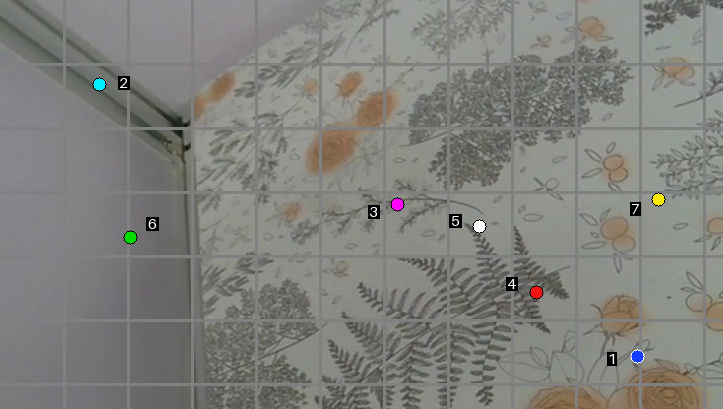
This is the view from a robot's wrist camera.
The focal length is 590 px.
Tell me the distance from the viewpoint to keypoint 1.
25.8 cm.
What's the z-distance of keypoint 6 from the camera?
45.1 cm.
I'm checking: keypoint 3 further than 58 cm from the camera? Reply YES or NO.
NO.
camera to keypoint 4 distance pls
29.5 cm.
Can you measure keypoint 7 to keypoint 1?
7.7 cm.
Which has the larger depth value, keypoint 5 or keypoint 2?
Keypoint 2.
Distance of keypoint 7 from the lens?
28.7 cm.
